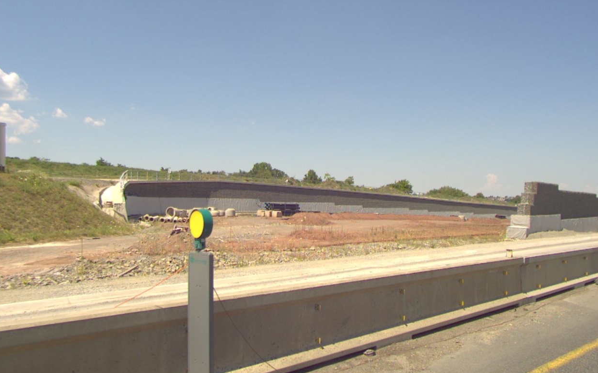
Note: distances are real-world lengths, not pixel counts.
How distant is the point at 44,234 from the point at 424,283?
22.8 metres

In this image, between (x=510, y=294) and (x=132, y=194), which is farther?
(x=132, y=194)

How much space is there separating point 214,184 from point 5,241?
160ft

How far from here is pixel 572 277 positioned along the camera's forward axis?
10.3m

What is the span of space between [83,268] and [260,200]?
62.8 meters

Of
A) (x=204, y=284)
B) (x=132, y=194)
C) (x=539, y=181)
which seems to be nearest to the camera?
(x=204, y=284)

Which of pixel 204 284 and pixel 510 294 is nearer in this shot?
pixel 510 294

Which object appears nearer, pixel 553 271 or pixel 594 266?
pixel 553 271

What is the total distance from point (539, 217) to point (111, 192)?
126 ft

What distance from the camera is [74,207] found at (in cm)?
2991

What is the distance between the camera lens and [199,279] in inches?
428

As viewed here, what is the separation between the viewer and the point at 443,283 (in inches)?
257

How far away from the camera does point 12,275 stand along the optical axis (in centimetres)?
1212

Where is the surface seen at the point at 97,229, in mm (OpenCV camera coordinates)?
(-12737, 2576, 29311)

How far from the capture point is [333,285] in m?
10.1

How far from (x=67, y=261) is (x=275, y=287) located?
24.7m

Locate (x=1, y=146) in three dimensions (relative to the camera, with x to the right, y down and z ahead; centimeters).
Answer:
(-1990, -260, 3082)

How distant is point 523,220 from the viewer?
43287 millimetres

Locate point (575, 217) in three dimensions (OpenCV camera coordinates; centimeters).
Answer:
(3017, 341, 5472)

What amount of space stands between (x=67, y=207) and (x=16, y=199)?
12.1 feet

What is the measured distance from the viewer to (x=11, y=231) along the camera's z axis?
911 inches

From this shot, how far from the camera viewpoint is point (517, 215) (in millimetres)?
43656

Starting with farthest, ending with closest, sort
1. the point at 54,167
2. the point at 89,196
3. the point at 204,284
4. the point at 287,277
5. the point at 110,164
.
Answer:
the point at 110,164, the point at 54,167, the point at 89,196, the point at 287,277, the point at 204,284
